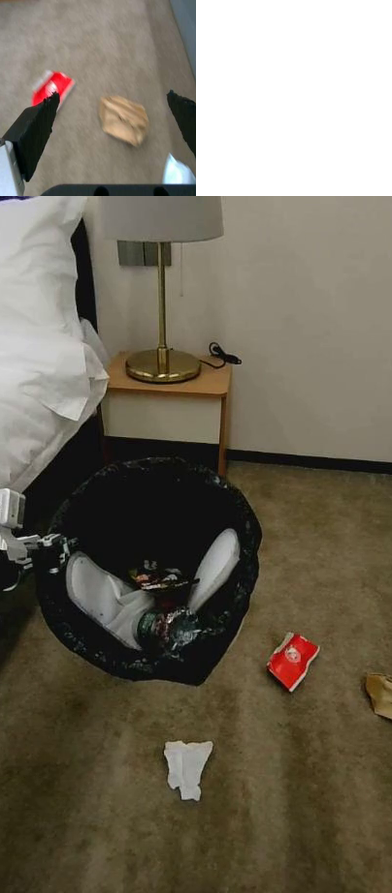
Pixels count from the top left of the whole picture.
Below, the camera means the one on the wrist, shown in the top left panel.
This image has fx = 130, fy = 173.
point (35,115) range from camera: 8.6 centimetres.
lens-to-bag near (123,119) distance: 39.6 centimetres.
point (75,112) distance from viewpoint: 47.5 centimetres.
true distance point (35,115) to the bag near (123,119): 33.4 centimetres.
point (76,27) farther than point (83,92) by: 17.9 centimetres.
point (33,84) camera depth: 55.1 centimetres.
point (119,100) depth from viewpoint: 42.3 centimetres.
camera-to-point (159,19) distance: 64.8 centimetres.
